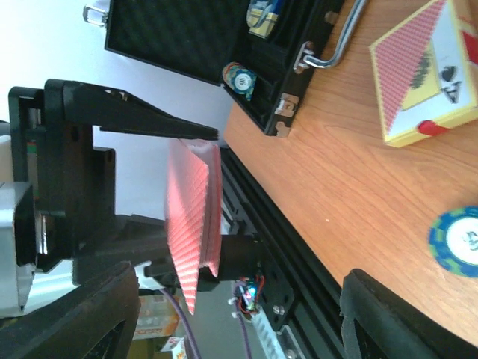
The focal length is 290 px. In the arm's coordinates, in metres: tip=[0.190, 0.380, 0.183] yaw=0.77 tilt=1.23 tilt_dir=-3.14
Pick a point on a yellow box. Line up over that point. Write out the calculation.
Yellow box: pixel (426, 59)
Spot straight below the gripper: (242, 282)
Gap right in the image ≈ -0.012 m (measured in the arm's xy plane; from this camera angle, the point appears right of the landing spot)
Gap up in the image ≈ 0.144 m
Image right, in the arm's axes = (cos(yaw), sin(yaw)) = (cos(0.77), sin(0.77)) = (0.718, 0.696)
Image up, in the arm's axes = (-sin(yaw), cos(yaw)) = (-0.696, 0.718)
Move = gap right × image right + gap up × image up = -0.012 × (0.718, 0.696) + 0.144 × (-0.696, 0.718) = (-0.109, 0.095) m
Goal = tip + move = (0.190, 0.380) + (-0.109, 0.095) = (0.081, 0.475) m
Distance to move = √((-0.109)² + 0.095²) = 0.145 m
Lined up before the move (within 0.02 m)? 0.145 ≥ 0.02, so no
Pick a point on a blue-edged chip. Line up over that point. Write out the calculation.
Blue-edged chip: pixel (453, 232)
Spot straight below the gripper: (242, 282)
Gap right in the image ≈ -0.015 m (measured in the arm's xy plane; from this camera angle, the point appears right of the landing spot)
Gap up in the image ≈ 0.025 m
Image right, in the arm's axes = (cos(yaw), sin(yaw)) = (cos(0.77), sin(0.77)) = (0.718, 0.696)
Image up, in the arm's axes = (-sin(yaw), cos(yaw)) = (-0.696, 0.718)
Move = gap right × image right + gap up × image up = -0.015 × (0.718, 0.696) + 0.025 × (-0.696, 0.718) = (-0.028, 0.008) m
Goal = tip + move = (0.190, 0.380) + (-0.028, 0.008) = (0.162, 0.388) m
Distance to move = √((-0.028)² + 0.008²) = 0.029 m
Lined up before the move (within 0.02 m)? 0.029 ≥ 0.02, so no
